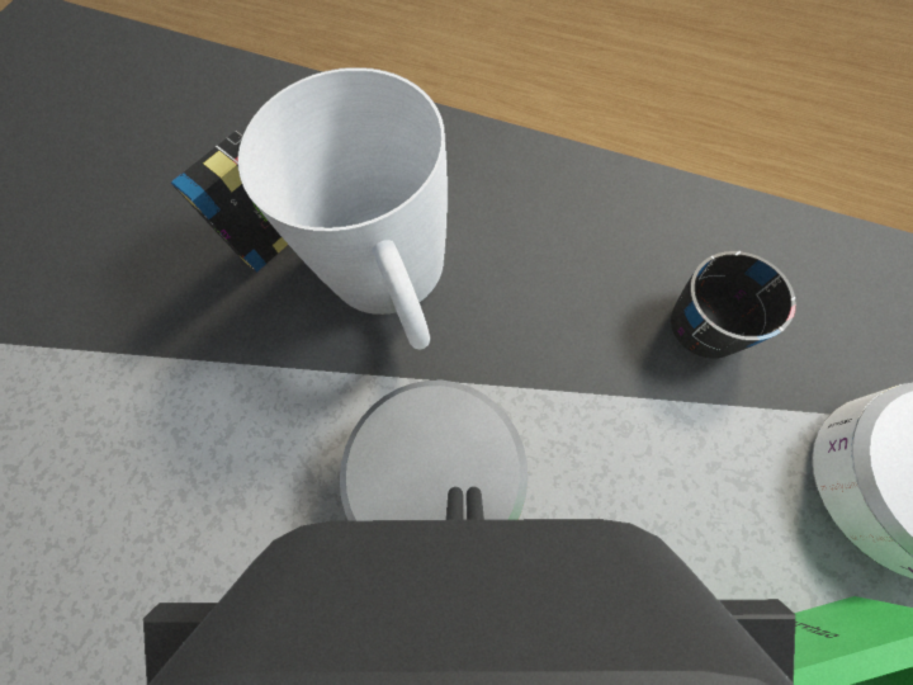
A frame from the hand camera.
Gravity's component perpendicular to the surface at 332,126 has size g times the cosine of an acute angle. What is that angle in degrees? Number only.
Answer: 86
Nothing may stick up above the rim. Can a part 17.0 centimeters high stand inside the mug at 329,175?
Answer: No.
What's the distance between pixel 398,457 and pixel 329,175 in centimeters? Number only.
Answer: 15.9
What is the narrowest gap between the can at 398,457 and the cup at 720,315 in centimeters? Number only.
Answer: 10.4
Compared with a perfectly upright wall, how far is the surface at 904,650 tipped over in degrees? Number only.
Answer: 90
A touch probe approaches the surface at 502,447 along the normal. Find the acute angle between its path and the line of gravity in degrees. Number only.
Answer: 0
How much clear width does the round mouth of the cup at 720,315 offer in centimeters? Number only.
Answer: 4.5
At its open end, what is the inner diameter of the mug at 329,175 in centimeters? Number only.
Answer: 8.5
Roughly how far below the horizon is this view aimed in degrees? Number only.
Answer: 69
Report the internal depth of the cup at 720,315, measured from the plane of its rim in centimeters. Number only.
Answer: 3.5
